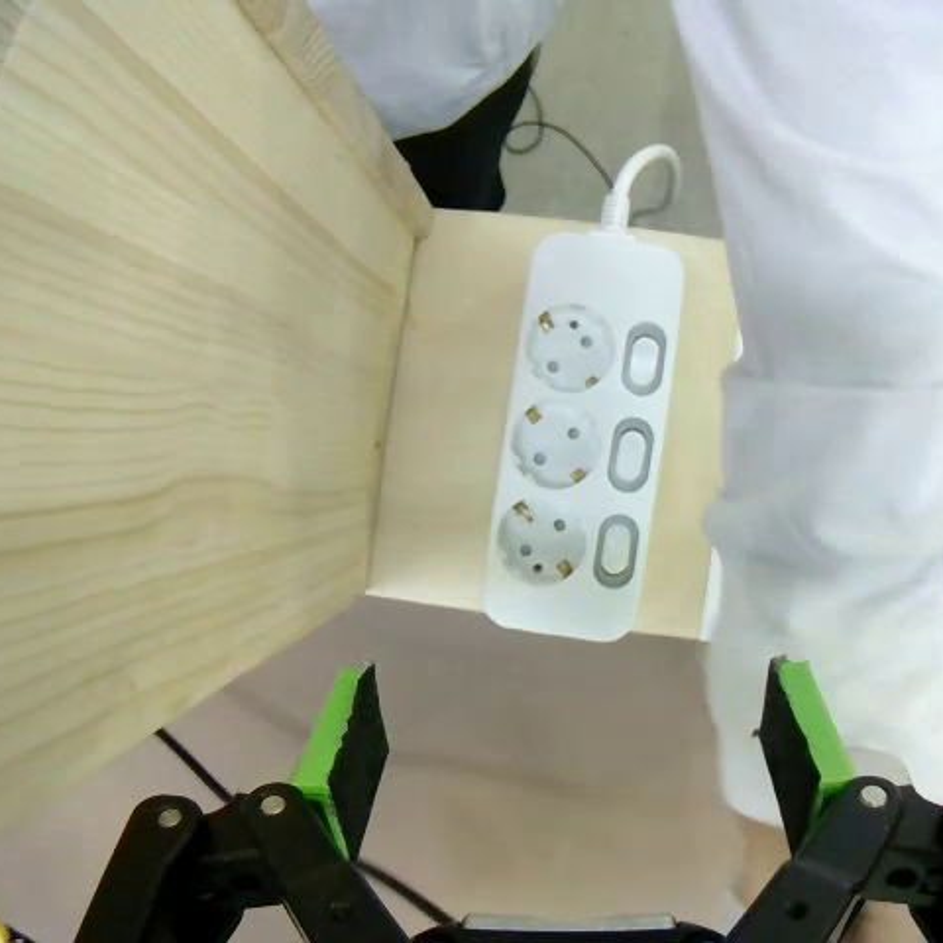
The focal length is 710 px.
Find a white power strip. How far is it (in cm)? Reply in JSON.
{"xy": [596, 358], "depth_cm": 30.4}
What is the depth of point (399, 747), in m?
0.402
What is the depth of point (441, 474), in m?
0.348
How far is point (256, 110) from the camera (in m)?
0.162
